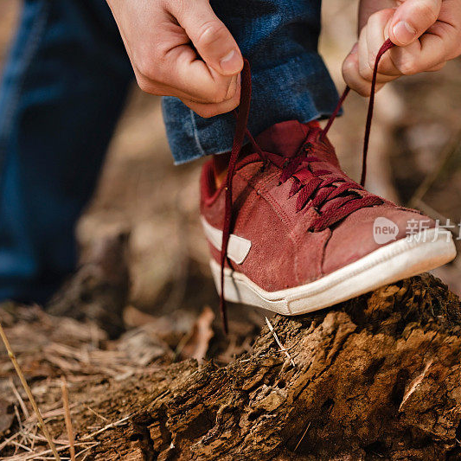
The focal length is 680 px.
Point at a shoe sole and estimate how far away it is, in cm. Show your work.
Position in the image: (346, 276)
Edge pixels: (227, 300), (455, 250)
Apparent size = √((455 - 227)² + (300 - 250)²) = 233 px
Actual size ≈ 21.6 cm
Depth = focal length × actual size / apparent size = 680 × 21.6 / 233 = 63.0 cm
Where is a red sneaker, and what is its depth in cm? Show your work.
Position in the image: (305, 225)
Edge pixels: (201, 187), (437, 266)
Apparent size = √((437 - 201)² + (266 - 187)²) = 249 px
Actual size ≈ 25.8 cm
Depth = focal length × actual size / apparent size = 680 × 25.8 / 249 = 70.5 cm
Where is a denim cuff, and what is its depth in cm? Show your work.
Position in the image: (267, 107)
Edge pixels: (169, 142), (329, 78)
Apparent size = √((329 - 169)² + (142 - 78)²) = 172 px
Actual size ≈ 20.3 cm
Depth = focal length × actual size / apparent size = 680 × 20.3 / 172 = 80.3 cm
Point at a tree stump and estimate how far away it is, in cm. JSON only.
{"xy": [344, 392], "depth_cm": 69.3}
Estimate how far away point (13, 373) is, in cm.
83.6
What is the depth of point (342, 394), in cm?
69.4
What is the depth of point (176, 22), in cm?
65.6
